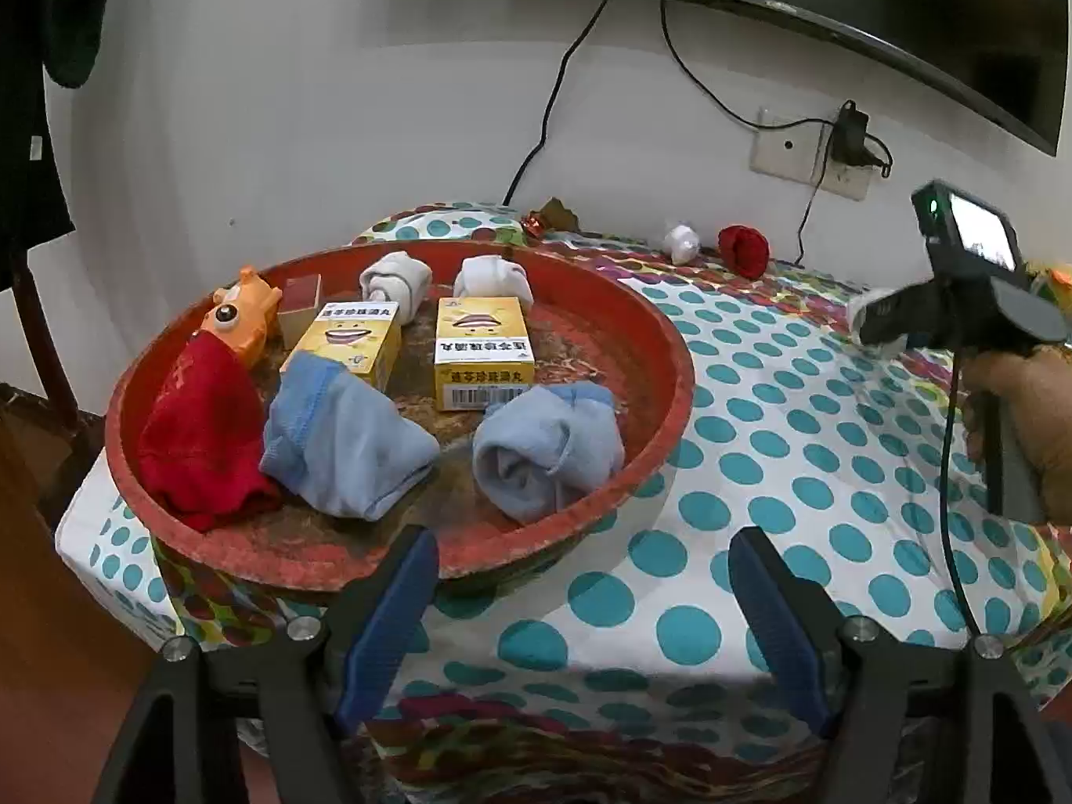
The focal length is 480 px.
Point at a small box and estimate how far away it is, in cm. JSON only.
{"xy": [482, 354], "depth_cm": 24.2}
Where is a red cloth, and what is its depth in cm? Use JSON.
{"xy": [200, 445], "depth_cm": 15.9}
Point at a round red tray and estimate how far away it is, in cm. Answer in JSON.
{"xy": [591, 329], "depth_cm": 34.0}
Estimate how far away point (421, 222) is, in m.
0.457
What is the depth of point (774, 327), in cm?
40.3
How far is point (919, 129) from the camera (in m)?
0.457
